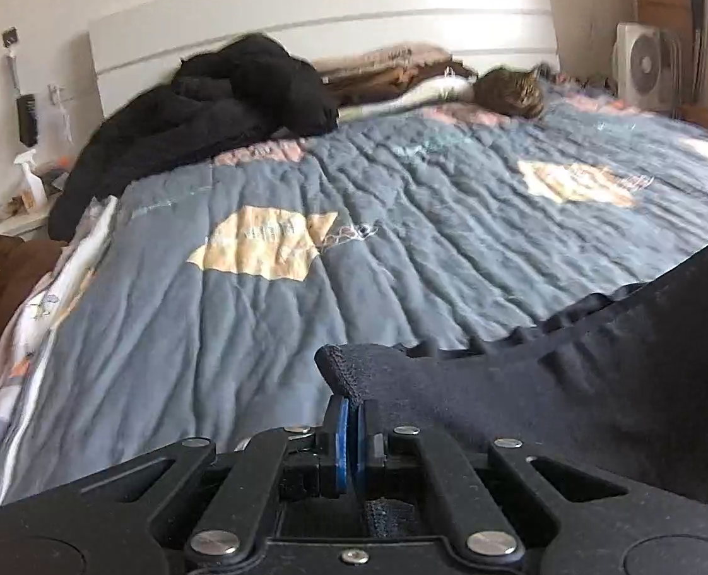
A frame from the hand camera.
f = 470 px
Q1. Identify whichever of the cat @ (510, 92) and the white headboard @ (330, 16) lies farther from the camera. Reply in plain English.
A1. The white headboard, it's more distant.

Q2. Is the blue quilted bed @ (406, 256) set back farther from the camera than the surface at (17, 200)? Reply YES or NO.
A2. NO

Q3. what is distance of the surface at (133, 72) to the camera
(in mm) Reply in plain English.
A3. The surface at (133, 72) sits about 1284 millimeters away.

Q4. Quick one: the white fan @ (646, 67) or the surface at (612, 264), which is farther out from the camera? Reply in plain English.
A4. It would be the white fan @ (646, 67).

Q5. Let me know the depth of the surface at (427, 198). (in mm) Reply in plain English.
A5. Looks like 728 millimeters.

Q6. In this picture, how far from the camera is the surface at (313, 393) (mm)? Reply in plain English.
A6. Its depth is about 382 millimeters.

